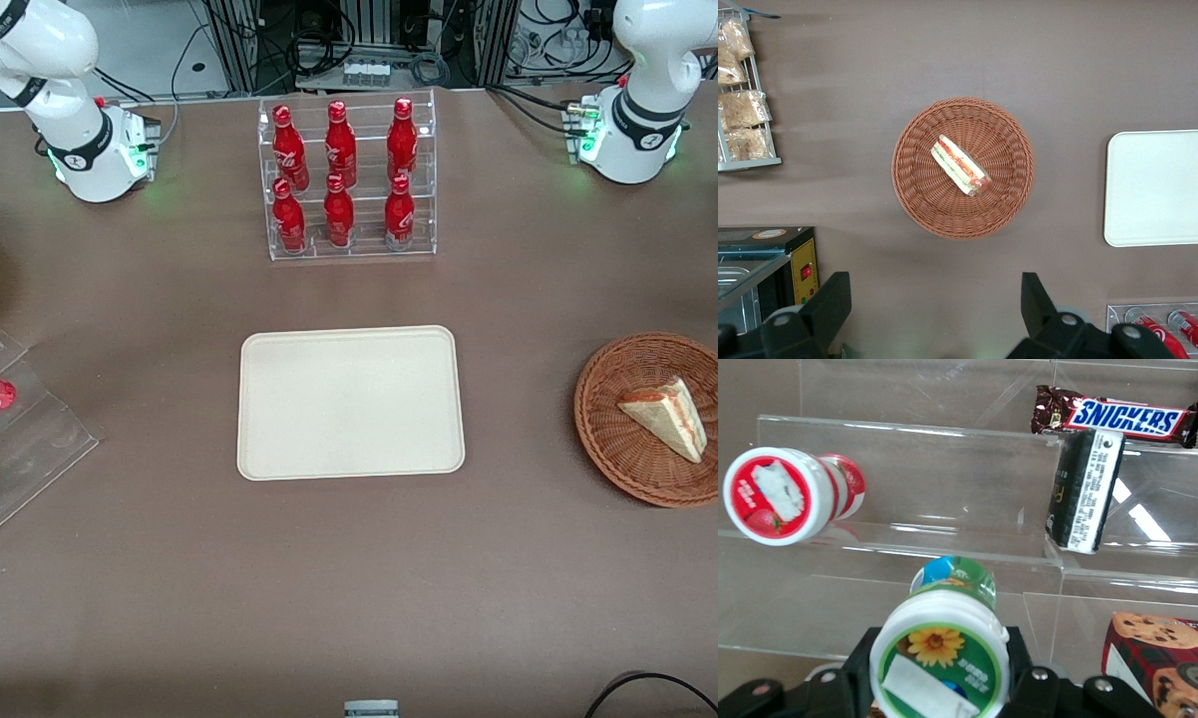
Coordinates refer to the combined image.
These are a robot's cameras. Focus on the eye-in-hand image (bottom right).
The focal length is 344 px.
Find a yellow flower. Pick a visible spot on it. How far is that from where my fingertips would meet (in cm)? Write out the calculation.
Where the fingertips would meet: at (944, 641), depth ≈ 15.5 cm
Yellow flower: at (935, 646), depth ≈ 12.5 cm
Forward = object depth - fingertip depth = 12.5 - 15.5 = -3.0 cm
Right of the fingertips ≈ -0.1 cm
Down from the fingertips ≈ -0.9 cm
Straight-line distance = sqrt(forward^2 + right^2 + down^2) = sqrt((-3.0)^2 + (-0.1)^2 + (-0.9)^2) = 3.1 cm
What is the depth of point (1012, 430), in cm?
33.8
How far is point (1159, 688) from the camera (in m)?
0.147
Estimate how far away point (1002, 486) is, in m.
0.307
